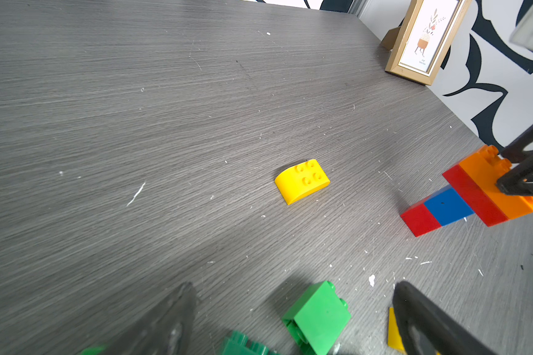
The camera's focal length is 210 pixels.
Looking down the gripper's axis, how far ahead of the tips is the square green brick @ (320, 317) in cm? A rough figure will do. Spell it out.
Three centimetres
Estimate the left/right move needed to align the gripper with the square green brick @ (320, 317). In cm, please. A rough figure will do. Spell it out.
Two centimetres to the right
